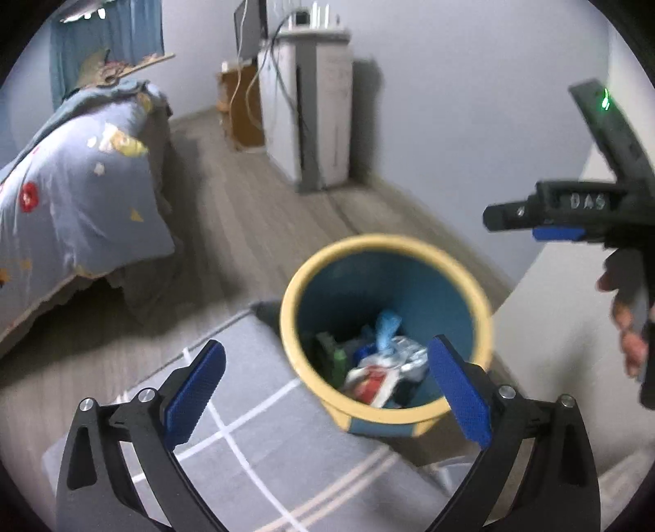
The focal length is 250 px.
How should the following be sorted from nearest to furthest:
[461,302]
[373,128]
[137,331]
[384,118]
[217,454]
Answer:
[217,454]
[461,302]
[137,331]
[384,118]
[373,128]

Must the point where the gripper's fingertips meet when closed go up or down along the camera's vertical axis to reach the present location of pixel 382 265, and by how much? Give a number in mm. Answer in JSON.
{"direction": "up", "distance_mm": 42}

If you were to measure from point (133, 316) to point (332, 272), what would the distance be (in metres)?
0.61

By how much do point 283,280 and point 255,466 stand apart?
49.7cm

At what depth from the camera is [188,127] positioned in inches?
76.11

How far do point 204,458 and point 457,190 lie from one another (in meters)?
0.78

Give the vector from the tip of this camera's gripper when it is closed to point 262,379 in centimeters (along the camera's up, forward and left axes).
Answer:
(-8.7, 12.6, 7.4)

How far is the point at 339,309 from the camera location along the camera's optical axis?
1.373 ft

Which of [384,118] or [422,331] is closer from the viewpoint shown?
[422,331]

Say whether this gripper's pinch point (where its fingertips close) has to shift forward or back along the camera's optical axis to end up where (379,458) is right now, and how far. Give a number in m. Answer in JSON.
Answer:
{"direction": "forward", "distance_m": 0.068}

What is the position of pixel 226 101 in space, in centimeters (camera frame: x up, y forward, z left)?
(93.6, 108.8, 56.4)

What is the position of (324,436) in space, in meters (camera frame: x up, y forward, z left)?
(-0.167, 0.216, 0.004)

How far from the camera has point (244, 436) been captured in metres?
0.21

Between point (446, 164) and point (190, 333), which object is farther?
point (446, 164)

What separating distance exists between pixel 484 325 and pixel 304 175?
31.55 inches

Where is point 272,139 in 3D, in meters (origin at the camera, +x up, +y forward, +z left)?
(0.570, 0.975, 0.245)

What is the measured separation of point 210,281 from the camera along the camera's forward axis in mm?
649

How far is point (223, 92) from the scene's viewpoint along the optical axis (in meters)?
1.09

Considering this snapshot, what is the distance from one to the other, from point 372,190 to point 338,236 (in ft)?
1.03

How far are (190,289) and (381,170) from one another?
763 millimetres

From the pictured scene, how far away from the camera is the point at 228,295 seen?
0.62m

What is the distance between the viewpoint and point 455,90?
0.46 m

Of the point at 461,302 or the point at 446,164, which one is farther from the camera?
the point at 446,164

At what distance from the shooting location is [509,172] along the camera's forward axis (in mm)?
443

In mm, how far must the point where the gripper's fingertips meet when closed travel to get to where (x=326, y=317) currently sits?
272

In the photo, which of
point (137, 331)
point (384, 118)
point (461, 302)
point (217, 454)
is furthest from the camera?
point (384, 118)

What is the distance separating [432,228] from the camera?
0.75m
